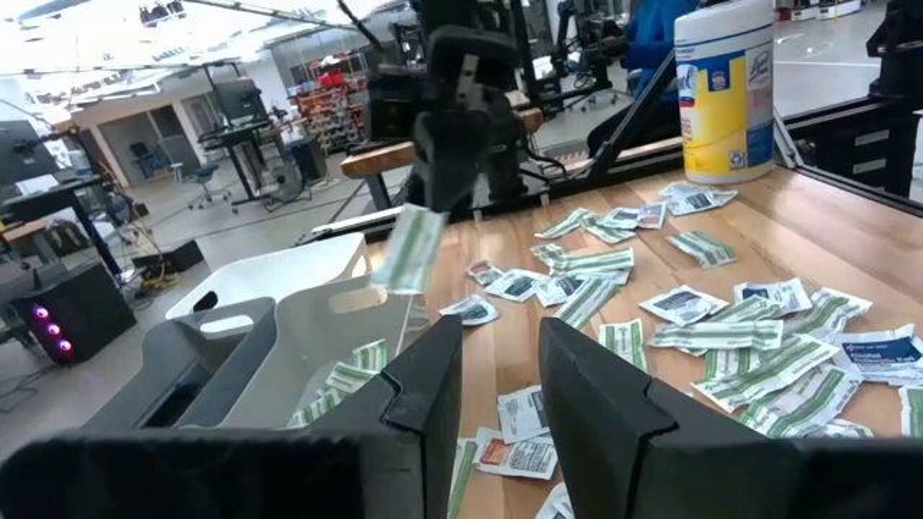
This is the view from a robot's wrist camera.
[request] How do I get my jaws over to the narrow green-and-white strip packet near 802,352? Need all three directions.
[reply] 22.1 cm to the right, 11.0 cm down and 18.3 cm forward.
